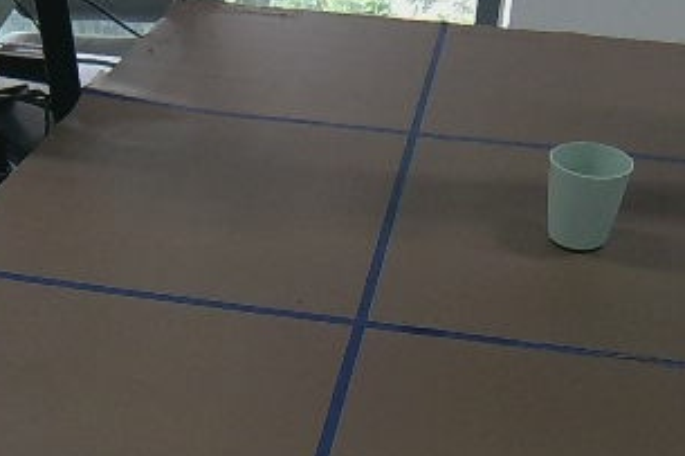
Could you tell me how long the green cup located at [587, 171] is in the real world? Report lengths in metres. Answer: 0.105
